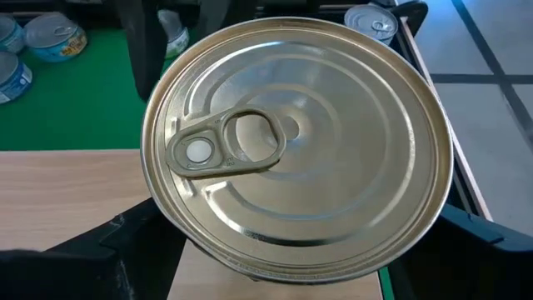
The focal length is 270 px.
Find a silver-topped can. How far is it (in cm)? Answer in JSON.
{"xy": [56, 37], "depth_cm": 43.1}
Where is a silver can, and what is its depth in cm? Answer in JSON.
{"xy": [296, 146], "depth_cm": 8.0}
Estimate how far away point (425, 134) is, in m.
0.080
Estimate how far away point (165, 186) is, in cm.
7.5
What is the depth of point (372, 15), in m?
0.455
